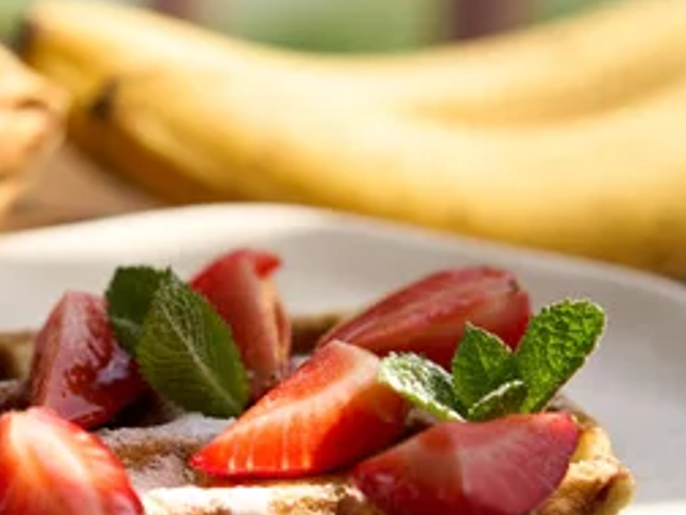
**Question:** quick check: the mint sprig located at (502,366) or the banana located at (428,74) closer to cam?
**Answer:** mint sprig

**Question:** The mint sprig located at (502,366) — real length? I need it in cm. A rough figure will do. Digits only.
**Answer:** 4

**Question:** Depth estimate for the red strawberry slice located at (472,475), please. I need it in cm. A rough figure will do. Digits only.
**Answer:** 51

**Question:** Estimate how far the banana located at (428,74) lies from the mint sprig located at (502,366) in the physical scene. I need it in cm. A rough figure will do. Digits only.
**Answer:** 20

